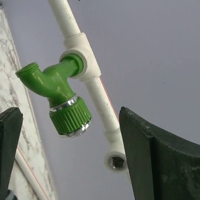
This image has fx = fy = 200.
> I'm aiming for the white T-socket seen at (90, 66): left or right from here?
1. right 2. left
1. right
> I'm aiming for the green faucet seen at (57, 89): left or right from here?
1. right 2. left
2. left
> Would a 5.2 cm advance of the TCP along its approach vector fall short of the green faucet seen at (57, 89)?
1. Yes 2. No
2. No
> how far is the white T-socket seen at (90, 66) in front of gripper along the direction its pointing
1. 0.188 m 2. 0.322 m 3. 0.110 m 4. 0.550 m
3. 0.110 m
